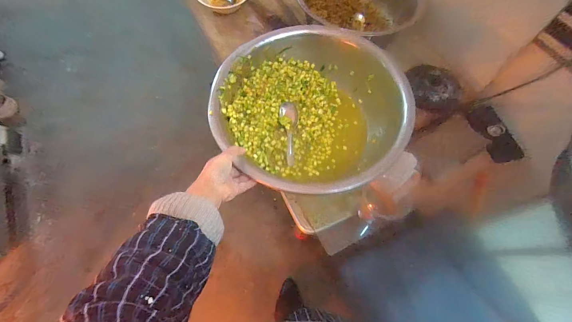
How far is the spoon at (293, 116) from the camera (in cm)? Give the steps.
Edge pixels: (289, 102), (289, 166)
Real size parallel to the image plane ≈ 15.1 cm
Size in pixels = 166 − 102 = 64 px
Focal length ≈ 270 px
Depth = focal length × real size / size in pixels = 270 × 15.1 / 64 = 63.7 cm
